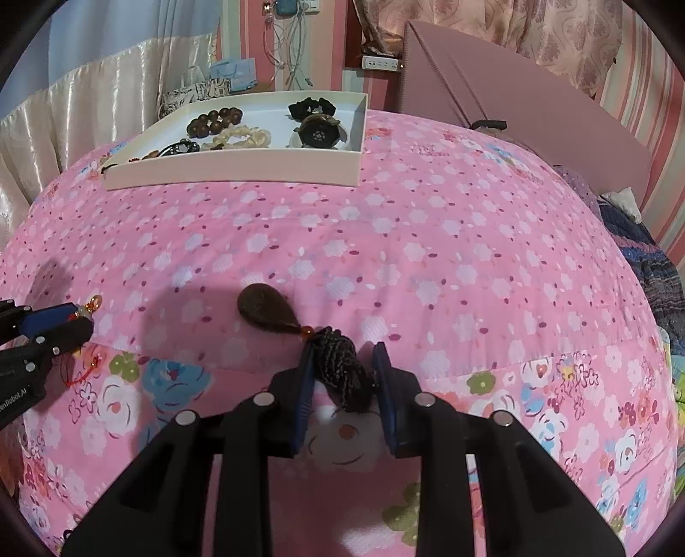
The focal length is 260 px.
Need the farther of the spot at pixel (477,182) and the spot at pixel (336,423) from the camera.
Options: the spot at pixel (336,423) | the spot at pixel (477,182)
the spot at pixel (477,182)
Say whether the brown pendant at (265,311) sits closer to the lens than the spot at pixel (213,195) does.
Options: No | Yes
Yes
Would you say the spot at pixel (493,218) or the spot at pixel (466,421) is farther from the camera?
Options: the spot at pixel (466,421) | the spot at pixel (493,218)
the spot at pixel (493,218)
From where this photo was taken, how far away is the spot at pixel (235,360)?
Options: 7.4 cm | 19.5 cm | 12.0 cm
12.0 cm
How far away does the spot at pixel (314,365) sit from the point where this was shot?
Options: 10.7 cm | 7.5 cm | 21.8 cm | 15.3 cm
10.7 cm
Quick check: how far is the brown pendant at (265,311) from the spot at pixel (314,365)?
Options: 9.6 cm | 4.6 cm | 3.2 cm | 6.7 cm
4.6 cm
